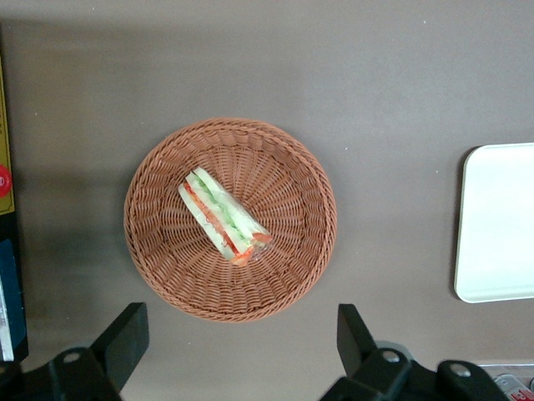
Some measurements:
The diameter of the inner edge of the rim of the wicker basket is 27.5 cm.
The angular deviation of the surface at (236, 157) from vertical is 83 deg.
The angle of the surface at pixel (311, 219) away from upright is 32 deg.
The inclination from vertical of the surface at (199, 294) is 34 deg.
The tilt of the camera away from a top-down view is 12 deg.
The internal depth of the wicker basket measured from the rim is 4.3 cm.
